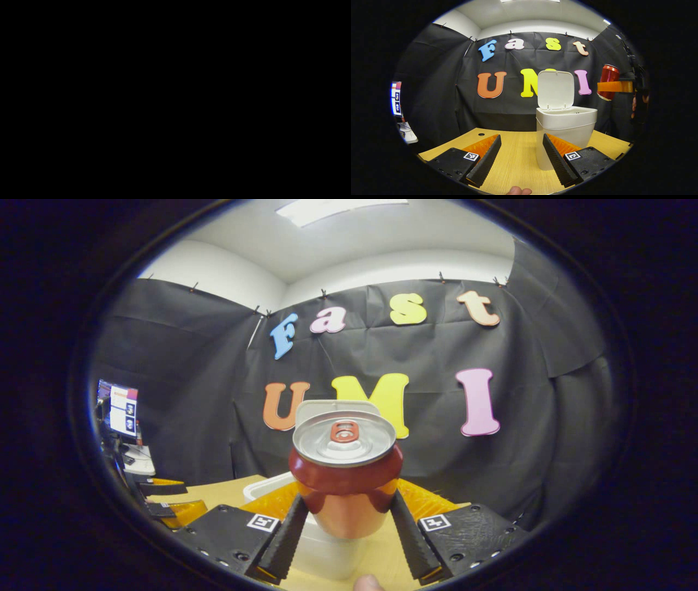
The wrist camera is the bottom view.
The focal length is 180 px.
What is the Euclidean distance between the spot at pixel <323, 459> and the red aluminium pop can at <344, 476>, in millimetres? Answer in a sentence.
The direct distance between the spot at pixel <323, 459> and the red aluminium pop can at <344, 476> works out to 14 millimetres.
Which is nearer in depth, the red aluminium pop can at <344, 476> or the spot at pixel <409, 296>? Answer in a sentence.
Of the spot at pixel <409, 296> and the red aluminium pop can at <344, 476>, the one nearer the lens is the red aluminium pop can at <344, 476>.
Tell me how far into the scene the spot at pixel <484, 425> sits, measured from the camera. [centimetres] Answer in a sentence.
The spot at pixel <484, 425> lies at roughly 50.6 centimetres from the camera.
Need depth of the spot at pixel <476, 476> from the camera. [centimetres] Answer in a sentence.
Seen from the camera, the spot at pixel <476, 476> lies at a depth of 50.0 centimetres.
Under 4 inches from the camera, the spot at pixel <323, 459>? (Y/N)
Y
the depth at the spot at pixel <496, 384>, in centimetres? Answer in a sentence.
In camera coordinates, the spot at pixel <496, 384> has a depth of 50.9 centimetres.
